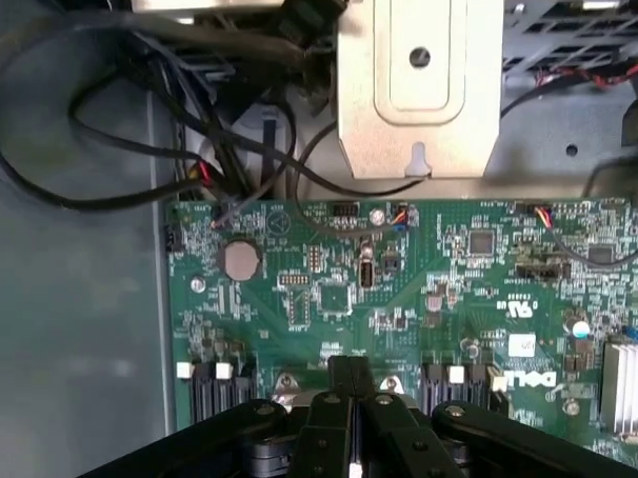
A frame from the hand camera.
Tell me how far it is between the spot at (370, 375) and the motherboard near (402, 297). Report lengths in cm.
9.2 centimeters.
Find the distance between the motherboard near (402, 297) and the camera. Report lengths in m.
0.216 meters.
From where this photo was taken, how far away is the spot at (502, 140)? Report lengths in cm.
21.6 centimeters.
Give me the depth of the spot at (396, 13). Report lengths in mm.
122 millimeters.
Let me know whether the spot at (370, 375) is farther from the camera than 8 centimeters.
Yep.
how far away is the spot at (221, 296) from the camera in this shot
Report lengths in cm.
22.3 centimeters.
